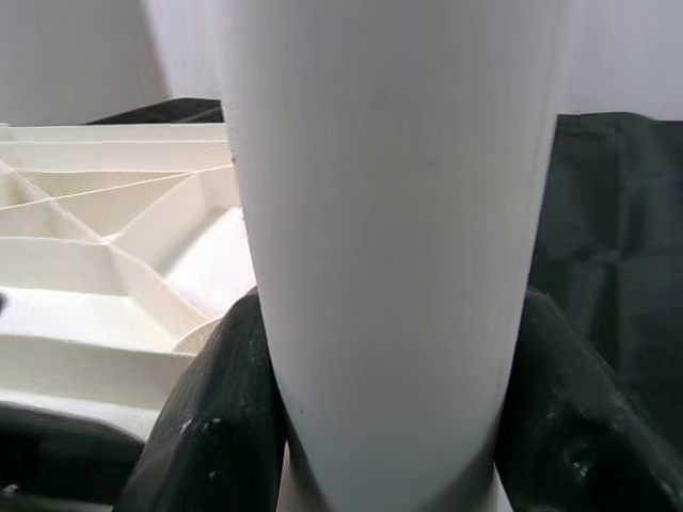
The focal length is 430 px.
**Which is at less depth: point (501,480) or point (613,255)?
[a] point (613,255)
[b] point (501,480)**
b

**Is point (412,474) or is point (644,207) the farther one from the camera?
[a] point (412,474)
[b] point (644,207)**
b

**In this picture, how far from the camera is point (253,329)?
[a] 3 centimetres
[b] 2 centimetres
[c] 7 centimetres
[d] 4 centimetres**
c

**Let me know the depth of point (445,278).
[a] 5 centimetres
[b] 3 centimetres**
a

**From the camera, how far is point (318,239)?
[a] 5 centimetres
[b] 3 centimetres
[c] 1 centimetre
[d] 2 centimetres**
a

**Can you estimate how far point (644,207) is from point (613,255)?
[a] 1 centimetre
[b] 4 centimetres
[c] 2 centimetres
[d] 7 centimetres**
d

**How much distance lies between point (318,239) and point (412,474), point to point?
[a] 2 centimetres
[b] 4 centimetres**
b

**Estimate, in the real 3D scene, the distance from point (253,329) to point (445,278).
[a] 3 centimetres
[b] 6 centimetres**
a

